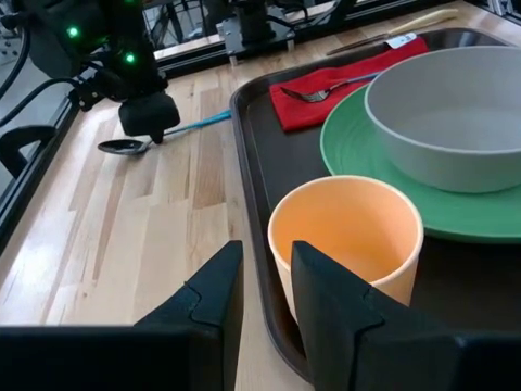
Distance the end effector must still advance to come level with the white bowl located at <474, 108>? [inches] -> 10.8 inches
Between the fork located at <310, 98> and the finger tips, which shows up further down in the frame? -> the finger tips
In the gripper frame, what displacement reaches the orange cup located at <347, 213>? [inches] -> 2.5 inches to the right / 1.5 inches down / 5.2 inches forward
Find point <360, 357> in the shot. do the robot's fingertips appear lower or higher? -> higher
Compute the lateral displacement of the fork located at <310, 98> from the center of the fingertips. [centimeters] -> 8.4 centimeters to the right
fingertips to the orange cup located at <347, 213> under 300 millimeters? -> yes
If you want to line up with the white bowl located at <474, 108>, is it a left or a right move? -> right
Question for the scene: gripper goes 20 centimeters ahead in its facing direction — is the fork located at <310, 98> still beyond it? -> yes
